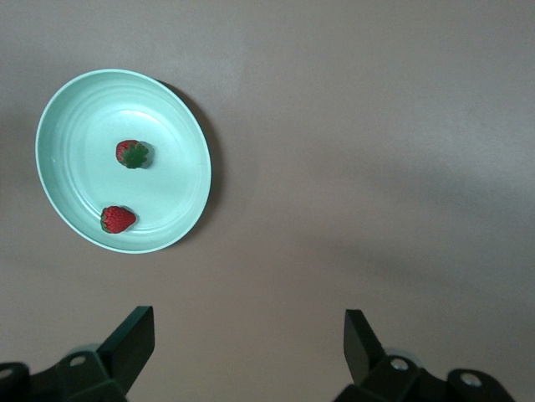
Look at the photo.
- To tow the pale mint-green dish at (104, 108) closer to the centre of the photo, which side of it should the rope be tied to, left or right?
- right
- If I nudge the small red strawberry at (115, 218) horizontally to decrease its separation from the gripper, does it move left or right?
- right
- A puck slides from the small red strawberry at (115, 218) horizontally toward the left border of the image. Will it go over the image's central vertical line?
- no
